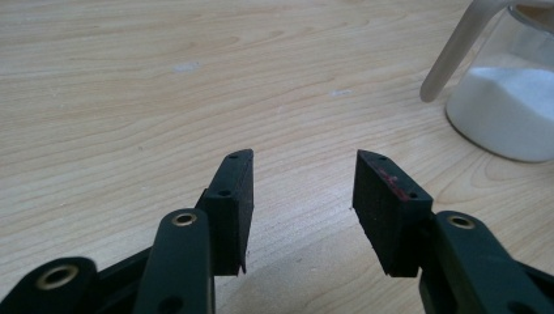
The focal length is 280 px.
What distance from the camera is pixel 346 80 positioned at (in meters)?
0.240

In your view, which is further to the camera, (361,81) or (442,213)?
(361,81)

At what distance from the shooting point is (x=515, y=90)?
171 millimetres

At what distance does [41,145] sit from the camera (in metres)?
0.162

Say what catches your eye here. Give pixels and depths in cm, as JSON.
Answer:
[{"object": "curved side handle", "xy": [457, 49], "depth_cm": 16.9}]

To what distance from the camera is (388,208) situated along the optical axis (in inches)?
3.01

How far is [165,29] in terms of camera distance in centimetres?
27.4

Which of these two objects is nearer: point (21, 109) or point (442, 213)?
point (442, 213)

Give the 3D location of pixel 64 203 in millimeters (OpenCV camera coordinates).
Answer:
(-105, 23, 139)

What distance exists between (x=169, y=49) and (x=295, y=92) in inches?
4.80

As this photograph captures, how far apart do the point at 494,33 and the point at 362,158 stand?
0.158 meters

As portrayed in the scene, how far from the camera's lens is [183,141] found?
174mm

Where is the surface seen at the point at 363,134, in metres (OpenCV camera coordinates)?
(0.059, -0.016, 0.195)

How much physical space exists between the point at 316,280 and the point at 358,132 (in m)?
0.107

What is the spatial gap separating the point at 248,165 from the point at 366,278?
80 millimetres

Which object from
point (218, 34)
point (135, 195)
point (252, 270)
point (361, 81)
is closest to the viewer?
point (252, 270)

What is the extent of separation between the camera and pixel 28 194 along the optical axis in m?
0.140

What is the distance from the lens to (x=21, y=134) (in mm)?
167
